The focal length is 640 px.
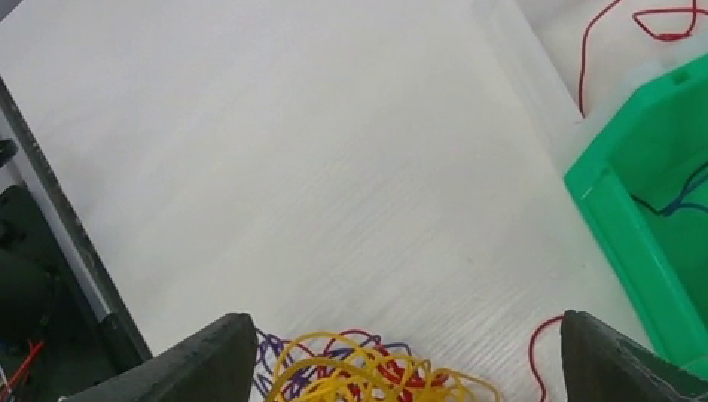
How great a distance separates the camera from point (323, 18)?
0.46m

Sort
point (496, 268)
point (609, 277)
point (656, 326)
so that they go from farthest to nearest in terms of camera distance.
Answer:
point (496, 268) > point (609, 277) > point (656, 326)

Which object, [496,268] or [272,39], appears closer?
[496,268]

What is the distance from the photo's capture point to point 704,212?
0.986 feet

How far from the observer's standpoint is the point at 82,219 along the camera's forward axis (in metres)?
0.48

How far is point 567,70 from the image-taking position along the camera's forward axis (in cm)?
36.1

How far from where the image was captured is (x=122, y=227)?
1.506 ft

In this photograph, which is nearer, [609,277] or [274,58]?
[609,277]

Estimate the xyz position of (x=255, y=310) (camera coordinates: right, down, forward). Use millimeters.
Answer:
(-59, 66, 391)

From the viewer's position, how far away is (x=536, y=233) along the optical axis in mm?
336

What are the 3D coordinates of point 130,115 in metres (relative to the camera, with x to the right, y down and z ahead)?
(-0.164, -0.062, 0.497)

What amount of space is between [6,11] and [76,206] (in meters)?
0.27

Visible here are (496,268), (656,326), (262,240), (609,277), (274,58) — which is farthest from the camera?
(274,58)

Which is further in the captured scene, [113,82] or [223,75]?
[113,82]

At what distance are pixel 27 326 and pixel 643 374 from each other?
417mm

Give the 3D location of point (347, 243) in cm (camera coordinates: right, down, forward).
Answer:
(-0.3, 2.6, 38.2)

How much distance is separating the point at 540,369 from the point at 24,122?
467mm

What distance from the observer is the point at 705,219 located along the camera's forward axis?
0.30 m

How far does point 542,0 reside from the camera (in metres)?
0.36

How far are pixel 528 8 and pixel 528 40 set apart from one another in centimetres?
4.3

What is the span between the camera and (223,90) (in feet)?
1.54

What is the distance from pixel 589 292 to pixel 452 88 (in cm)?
15.0

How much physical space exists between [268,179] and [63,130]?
19.9 centimetres
